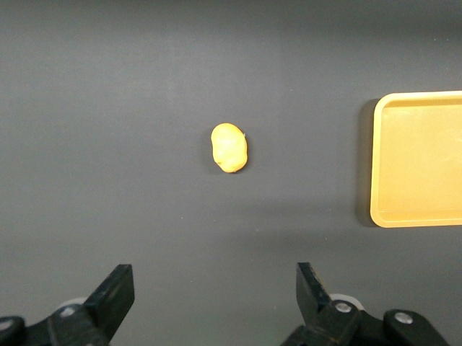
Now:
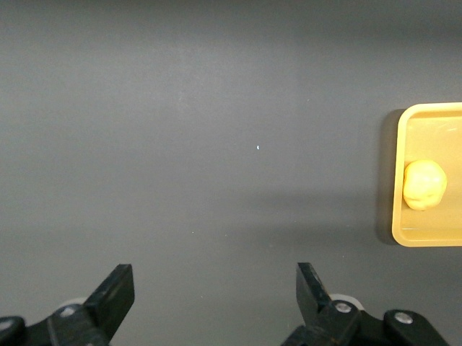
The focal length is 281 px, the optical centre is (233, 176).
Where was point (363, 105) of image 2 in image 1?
[342, 95]
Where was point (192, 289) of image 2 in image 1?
[181, 274]
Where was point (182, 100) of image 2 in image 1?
[172, 89]
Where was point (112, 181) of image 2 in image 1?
[103, 168]
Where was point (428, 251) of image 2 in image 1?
[403, 232]
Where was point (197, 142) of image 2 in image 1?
[186, 130]
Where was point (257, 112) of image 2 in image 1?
[243, 101]
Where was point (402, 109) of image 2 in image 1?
[377, 99]
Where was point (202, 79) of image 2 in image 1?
[191, 69]
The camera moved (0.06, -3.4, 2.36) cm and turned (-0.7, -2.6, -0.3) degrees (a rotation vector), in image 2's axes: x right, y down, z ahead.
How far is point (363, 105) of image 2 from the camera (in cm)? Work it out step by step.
Same point in image 1: (342, 95)
Lens distortion: small
Corrected for the turn = (342, 95) rotated by (0.7, 2.6, 0.3) degrees = (358, 90)
Shift in y = 90 - 105 = -15 px
Pixels from centre = 90 - 176 = -86 px
Depth = (focal length * move down - pixels from centre * move ahead) / shift = (281 * (-3.4) - (-86) * 2.36) / (-15) = (-955.4 - (-202.96)) / (-15) = -752.44 / (-15) = 50.2 cm
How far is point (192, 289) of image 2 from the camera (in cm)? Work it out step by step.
Same point in image 1: (181, 274)
Lens distortion: small
Corrected for the turn = (181, 274) rotated by (0.7, 2.6, 0.3) degrees = (194, 269)
Shift in y = 269 - 289 = -20 px
Pixels from centre = 269 - 176 = 93 px
Depth = (focal length * move down - pixels from centre * move ahead) / shift = (281 * (-3.4) - 93 * 2.36) / (-20) = (-955.4 - 219.48) / (-20) = -1174.88 / (-20) = 58.7 cm
